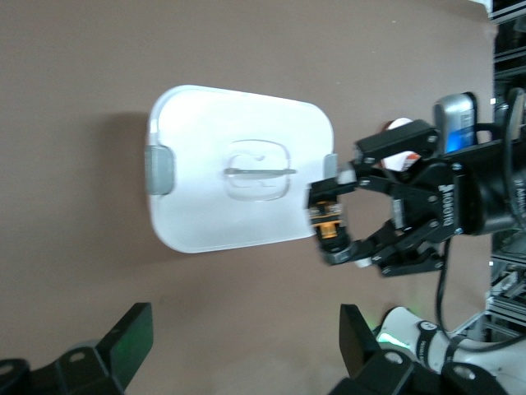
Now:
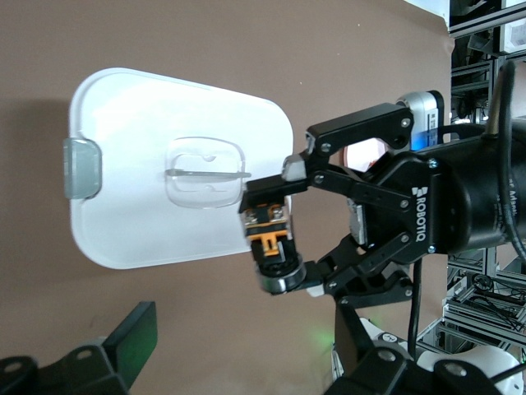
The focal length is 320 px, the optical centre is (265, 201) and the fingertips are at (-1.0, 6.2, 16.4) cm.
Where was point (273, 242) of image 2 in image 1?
[329, 228]
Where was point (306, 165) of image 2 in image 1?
[356, 173]
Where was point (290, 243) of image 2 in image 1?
[342, 229]
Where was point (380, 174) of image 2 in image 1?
[412, 176]
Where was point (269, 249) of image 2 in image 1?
[325, 234]
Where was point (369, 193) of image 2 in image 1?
[404, 192]
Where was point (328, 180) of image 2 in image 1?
[371, 183]
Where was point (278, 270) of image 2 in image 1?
[334, 248]
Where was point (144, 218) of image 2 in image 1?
[208, 210]
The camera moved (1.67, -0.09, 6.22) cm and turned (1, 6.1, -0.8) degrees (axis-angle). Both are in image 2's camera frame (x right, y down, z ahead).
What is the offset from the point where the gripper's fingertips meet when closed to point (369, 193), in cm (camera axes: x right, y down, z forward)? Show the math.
Match in image 1: (404, 192)
Lens distortion: small
With the camera's turn undone = (404, 192) rotated by (-1, -6.1, 0.8) degrees = (365, 199)
Disparity in y = 199 - 193 = 6 px, too small to triangulate
Depth ≈ 19.2 cm
Right of the camera = (x - centre x) * depth / focal length = (369 - 265) * 19.2 / 320 = 6.2 cm
Down from the camera = (y - centre y) * depth / focal length = (193 - 201) * 19.2 / 320 = -0.5 cm
From the fingertips = (right, down, depth) - fingertips = (6.2, -0.5, 19.2) - (-1.0, 6.2, 16.4) = (7.2, -6.7, 2.8) cm
Between the fingers? no
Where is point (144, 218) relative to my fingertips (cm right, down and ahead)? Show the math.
Match in image 1: (208, 210)
Lens distortion: small
With the camera's turn undone = (208, 210) rotated by (-1, -6.1, 0.8) degrees = (172, 215)
Disparity in x = 172 - 144 = 28 px
Pixels from centre = 172 - 265 = -93 px
Depth = (focal length * move right - pixels from centre * move ahead) / disparity = (320 * 1.67 - (-93) * 6.22) / 28 = (534.4 - (-578.46)) / 28 = 1112.86 / 28 = 39.7 cm
Right of the camera ≈ -15.1 cm
Down from the camera ≈ 2.2 cm
From the fingertips = (right, down, depth) - fingertips = (-15.1, 2.2, 39.7) - (-1.0, 6.2, 16.4) = (-14.1, -4.0, 23.3) cm
Between the fingers? no
